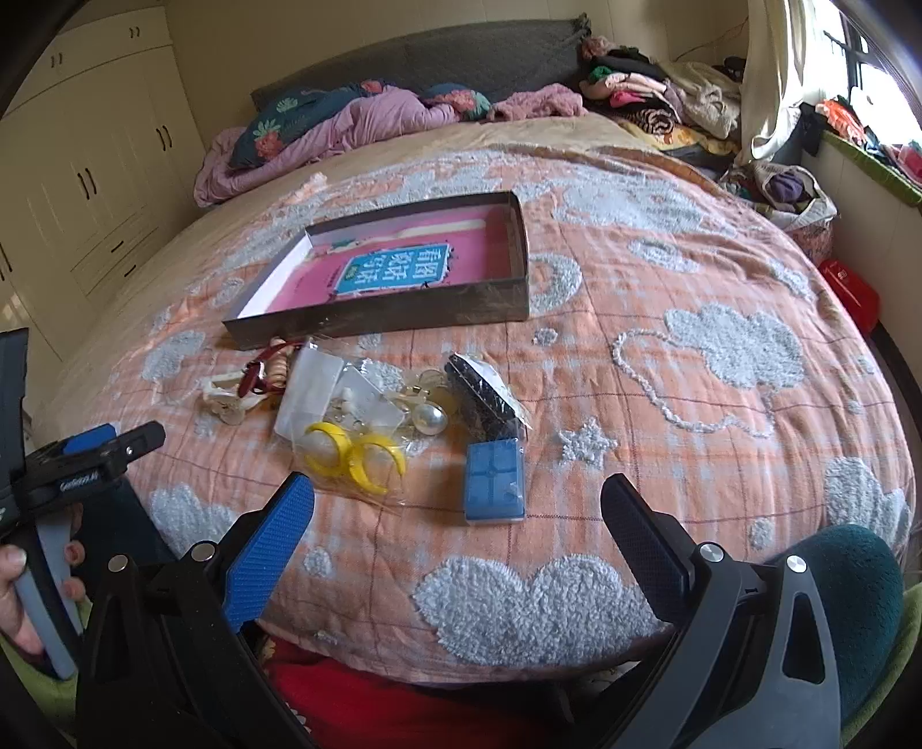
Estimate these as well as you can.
How wide must the gripper open to fit around the blue moulded block at (494, 482)?

Around 3.0 cm across.

